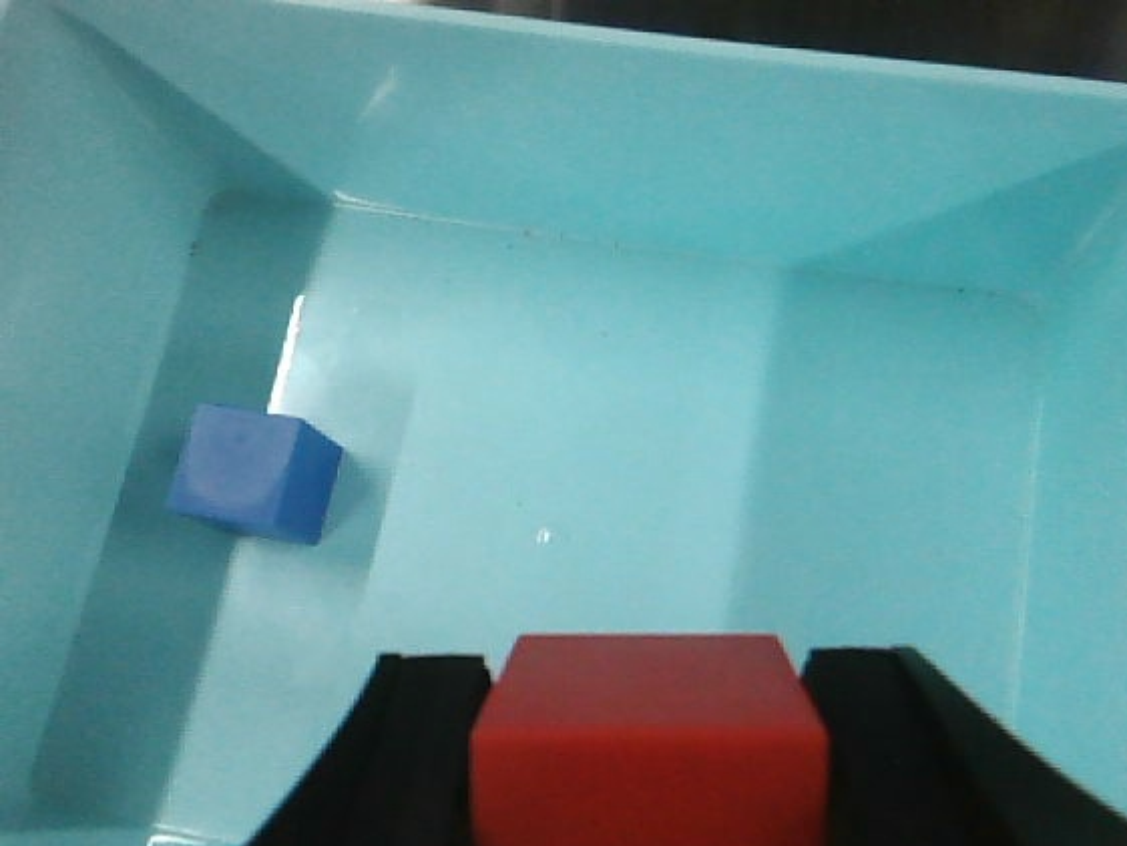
Tell me how wide the small blue cube at (256, 473) is. I need it in mm. No need to be exact. Write numbers in words.
Forty-six millimetres.
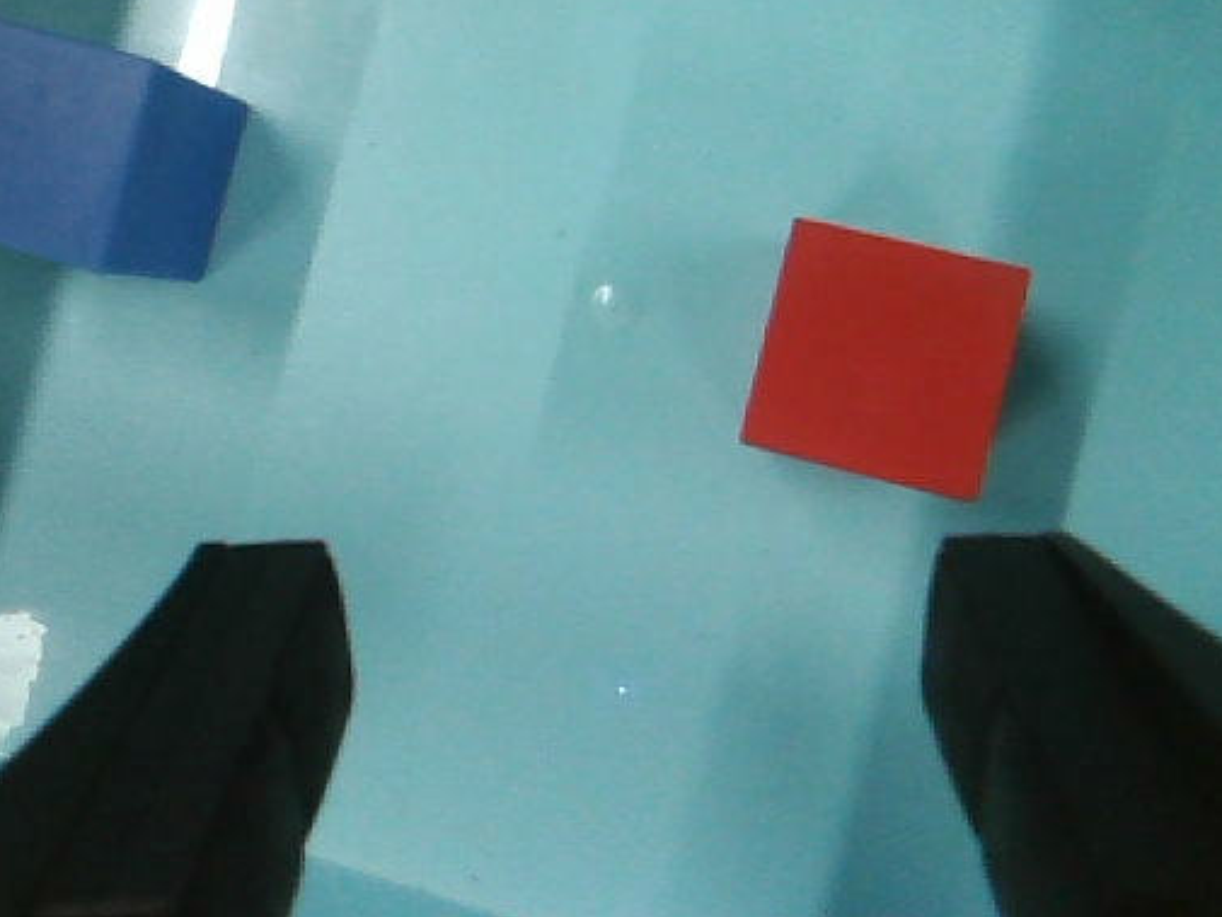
Tell me how wide the small red cube at (891, 332) is. I need it in mm. No need to be exact. Write numbers in words.
Thirty-eight millimetres.
